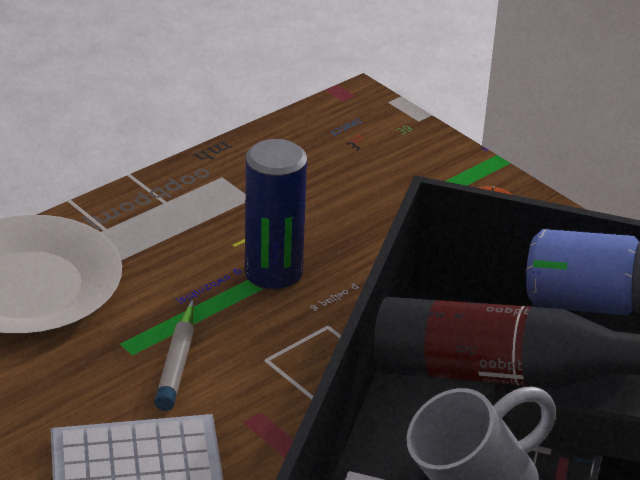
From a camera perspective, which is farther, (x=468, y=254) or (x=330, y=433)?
(x=468, y=254)

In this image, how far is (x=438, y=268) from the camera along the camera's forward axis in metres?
1.444

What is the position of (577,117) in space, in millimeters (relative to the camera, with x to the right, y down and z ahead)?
(296, -141, 1863)

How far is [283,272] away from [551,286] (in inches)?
10.59

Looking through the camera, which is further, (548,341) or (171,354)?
(171,354)

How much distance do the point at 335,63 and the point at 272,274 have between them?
1582 mm

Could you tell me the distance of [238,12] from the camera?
3.124 meters

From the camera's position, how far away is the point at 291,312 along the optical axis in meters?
1.437

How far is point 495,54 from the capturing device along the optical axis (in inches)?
75.96

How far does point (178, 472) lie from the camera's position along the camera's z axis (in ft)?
4.105

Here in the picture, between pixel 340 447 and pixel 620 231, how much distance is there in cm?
30.5

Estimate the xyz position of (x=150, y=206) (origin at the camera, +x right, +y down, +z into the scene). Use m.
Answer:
(-0.163, -0.032, 1.556)

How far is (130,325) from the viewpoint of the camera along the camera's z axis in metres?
1.415

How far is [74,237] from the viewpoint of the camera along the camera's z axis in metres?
1.491

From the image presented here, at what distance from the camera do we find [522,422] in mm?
1218

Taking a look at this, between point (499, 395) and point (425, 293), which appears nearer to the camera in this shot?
point (499, 395)

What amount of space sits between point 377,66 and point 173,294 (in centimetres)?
159.2
